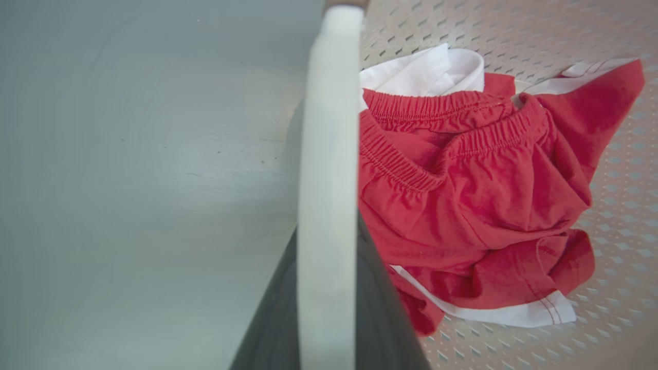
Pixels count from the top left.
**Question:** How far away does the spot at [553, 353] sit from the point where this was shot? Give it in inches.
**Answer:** Somewhere near 6.5in.

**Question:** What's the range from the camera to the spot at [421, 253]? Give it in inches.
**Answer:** Estimated at 7.2in.

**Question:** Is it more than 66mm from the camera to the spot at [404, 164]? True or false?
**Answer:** true

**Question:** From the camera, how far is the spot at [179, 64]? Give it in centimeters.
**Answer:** Roughly 17.5cm.

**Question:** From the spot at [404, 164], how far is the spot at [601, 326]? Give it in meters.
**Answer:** 0.210m

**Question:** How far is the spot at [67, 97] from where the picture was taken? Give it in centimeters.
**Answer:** I'd say 16.1cm.

